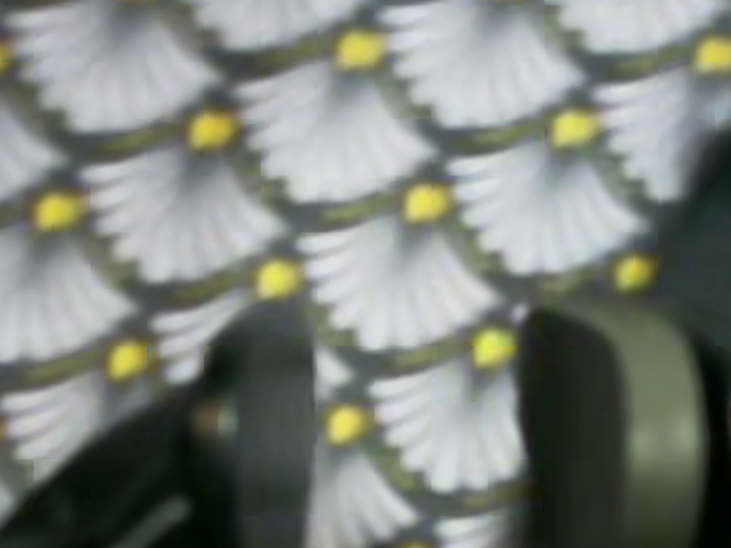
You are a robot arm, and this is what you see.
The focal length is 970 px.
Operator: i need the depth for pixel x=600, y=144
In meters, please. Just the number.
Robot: 0.17
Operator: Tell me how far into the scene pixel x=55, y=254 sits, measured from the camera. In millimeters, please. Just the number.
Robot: 166
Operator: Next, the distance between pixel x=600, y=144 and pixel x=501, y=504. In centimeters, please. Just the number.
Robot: 6
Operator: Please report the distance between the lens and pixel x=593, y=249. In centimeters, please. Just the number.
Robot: 17
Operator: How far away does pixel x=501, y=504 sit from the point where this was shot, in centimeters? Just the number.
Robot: 16
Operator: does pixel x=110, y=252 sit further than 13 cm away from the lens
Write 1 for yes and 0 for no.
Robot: 1
